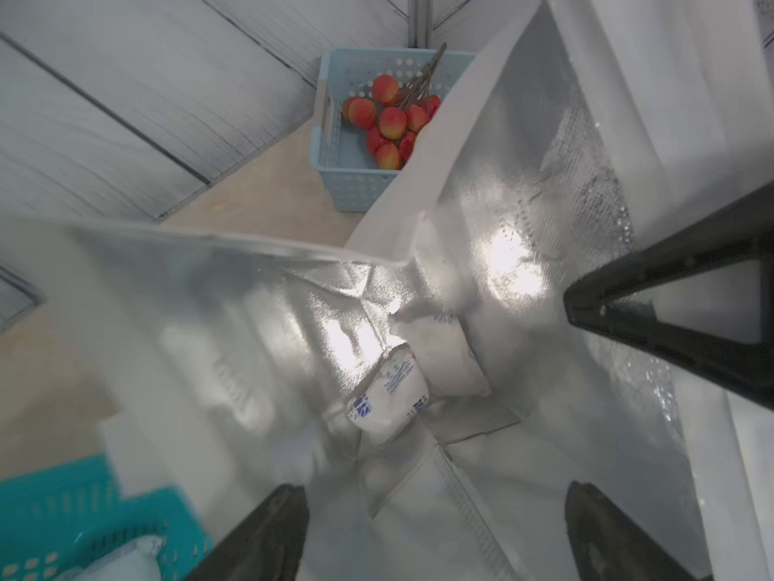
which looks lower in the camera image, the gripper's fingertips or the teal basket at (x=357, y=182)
the gripper's fingertips

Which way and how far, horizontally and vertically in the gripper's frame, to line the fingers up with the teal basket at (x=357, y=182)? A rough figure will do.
79 mm left and 34 mm up

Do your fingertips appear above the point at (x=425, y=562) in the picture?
yes

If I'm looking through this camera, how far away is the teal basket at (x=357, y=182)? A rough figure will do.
393 mm

